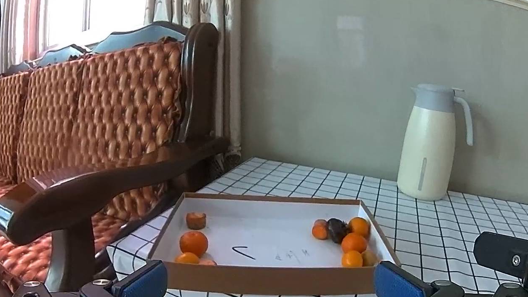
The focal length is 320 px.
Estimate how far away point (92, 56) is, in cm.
91.5
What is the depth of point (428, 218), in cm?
60.9
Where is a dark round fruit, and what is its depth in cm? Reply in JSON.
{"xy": [336, 226], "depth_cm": 49.6}
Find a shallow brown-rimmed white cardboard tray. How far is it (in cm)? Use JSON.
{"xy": [263, 249], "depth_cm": 48.3}
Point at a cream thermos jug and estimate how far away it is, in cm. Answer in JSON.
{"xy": [427, 156], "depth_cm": 65.2}
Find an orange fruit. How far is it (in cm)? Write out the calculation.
Position in the image: (193, 241)
Opposite edges: (180, 238), (207, 247)
Size in the image = sqrt((207 - 180)^2 + (247 - 238)^2) = 28 px
Actual size ≈ 4.2 cm
Distance from the camera = focal length * actual size / size in the image = 320 * 4.2 / 28 = 48.0 cm
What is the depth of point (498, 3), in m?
0.566
